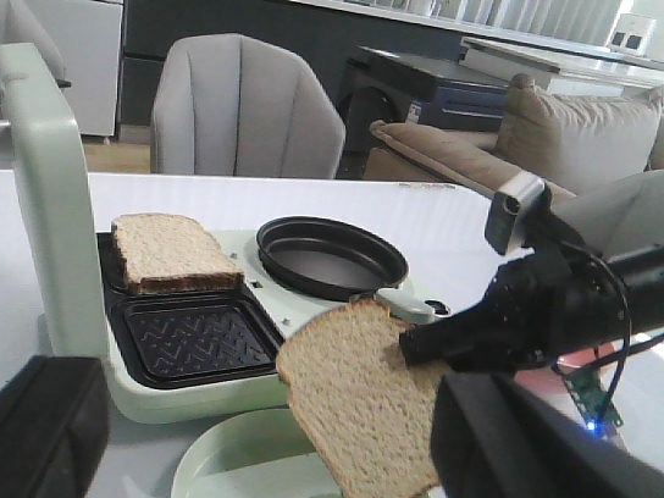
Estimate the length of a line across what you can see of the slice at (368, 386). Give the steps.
Actual span ≈ 13.1 cm
Opposite edges: (327, 312), (426, 489)
Span in the image = sqrt((426 - 327)^2 + (489 - 312)^2) = 203 px
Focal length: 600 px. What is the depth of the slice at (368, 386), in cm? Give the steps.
Depth = focal length * actual span / span in the image = 600 * 13.1 / 203 = 38.7 cm
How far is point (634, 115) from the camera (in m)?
2.098
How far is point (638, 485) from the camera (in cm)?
7.1
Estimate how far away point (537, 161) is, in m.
1.946
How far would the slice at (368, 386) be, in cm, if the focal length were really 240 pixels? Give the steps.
Depth = focal length * actual span / span in the image = 240 * 13.1 / 203 = 15.5 cm
